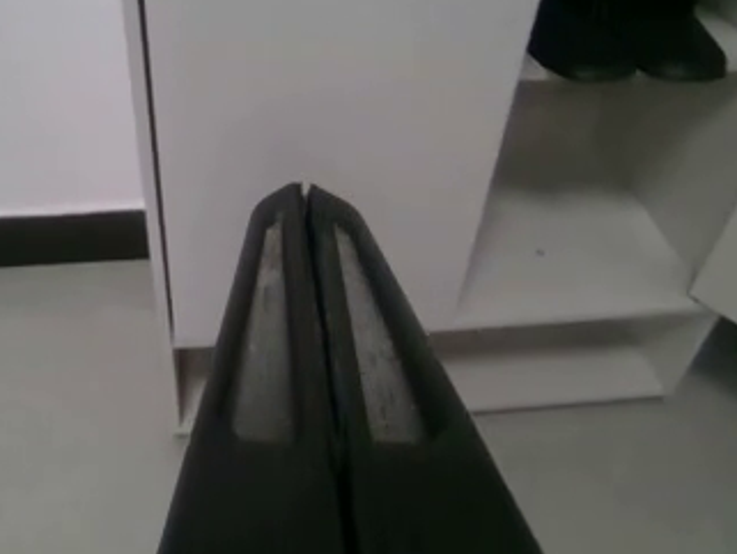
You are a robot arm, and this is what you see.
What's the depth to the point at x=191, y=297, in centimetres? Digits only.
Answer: 67.8
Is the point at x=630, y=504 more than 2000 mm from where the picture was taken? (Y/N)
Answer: N
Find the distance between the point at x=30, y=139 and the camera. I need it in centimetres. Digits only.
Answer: 87.2
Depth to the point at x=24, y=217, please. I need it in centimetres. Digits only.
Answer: 93.7
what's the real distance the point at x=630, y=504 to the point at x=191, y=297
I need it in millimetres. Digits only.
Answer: 533
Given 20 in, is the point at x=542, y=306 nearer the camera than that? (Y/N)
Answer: N
